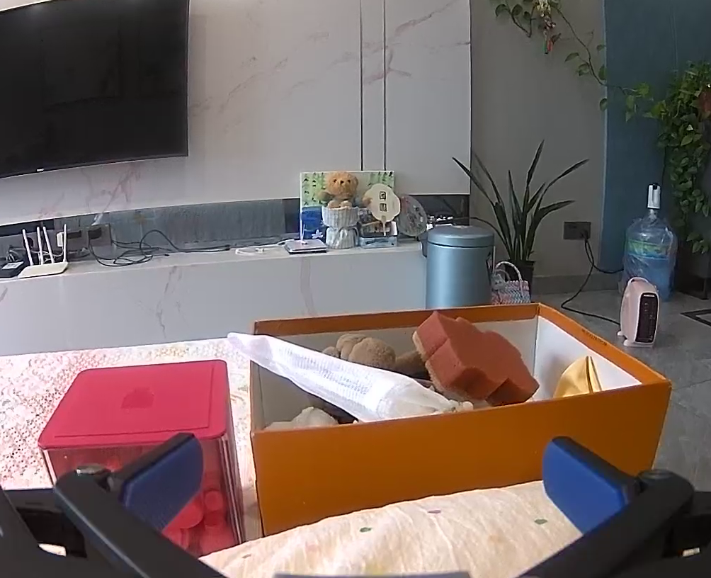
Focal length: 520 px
### Distance from camera to the orange box at pixel (454, 460): does it exceed 0.7 m?
No.

### Does the camera see pixel (53, 166) from a shorter distance than the sponge at pixel (476, 363)?
No.

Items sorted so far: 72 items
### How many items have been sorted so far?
72 items

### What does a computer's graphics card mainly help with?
Rendering images and video.

### I need the actual distance from the sponge at pixel (476, 363) to pixel (476, 210), not the on-screen one. Use m.
1.9

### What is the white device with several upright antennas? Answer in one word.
Router

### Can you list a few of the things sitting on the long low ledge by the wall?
A teddy bear, a router and some cables.

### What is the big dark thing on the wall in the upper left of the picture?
It is a flat-screen television.

### Depth reading at pixel (404, 239) in m?
2.1

